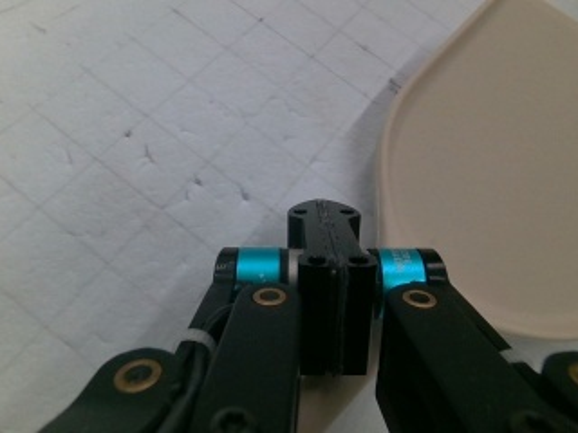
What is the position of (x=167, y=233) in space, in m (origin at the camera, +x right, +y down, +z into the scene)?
(-0.033, 0.005, 0.105)

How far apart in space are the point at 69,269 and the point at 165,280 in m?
0.023

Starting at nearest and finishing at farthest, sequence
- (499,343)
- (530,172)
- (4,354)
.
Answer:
1. (499,343)
2. (4,354)
3. (530,172)

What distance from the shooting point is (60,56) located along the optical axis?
0.118 meters

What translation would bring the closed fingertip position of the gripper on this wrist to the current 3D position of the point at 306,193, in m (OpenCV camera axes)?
(-0.002, -0.014, 0.005)

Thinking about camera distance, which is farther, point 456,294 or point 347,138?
point 347,138

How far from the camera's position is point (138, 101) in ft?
0.388

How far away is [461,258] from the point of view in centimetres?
10.9

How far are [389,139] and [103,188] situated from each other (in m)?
0.085

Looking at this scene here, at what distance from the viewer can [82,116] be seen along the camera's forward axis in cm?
11.2

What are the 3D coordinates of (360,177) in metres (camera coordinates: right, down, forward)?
(0.022, -0.012, 0.124)

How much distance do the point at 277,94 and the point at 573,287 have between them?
108 mm

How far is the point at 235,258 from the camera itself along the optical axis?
8.0 cm

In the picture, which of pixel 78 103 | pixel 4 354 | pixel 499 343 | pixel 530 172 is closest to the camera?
pixel 499 343

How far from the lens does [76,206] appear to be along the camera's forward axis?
10.2 cm

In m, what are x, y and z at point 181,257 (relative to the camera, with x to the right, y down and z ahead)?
(-0.028, 0.011, 0.103)

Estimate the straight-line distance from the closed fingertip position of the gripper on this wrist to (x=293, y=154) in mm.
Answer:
29

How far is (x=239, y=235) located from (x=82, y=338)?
4.6 centimetres

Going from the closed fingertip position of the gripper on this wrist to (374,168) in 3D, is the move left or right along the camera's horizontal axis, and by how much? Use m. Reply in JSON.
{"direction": "right", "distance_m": 0.019}

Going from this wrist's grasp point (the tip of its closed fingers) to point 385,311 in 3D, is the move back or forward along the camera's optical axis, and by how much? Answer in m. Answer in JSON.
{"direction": "back", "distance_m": 0.042}

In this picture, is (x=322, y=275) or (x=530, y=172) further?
(x=530, y=172)

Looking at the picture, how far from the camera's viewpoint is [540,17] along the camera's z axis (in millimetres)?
181

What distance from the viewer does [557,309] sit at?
0.359 feet

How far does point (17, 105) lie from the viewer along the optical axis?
0.109m

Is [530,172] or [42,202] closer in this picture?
[42,202]

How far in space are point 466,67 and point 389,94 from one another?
4.1 centimetres

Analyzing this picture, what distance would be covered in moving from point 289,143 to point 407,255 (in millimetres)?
58
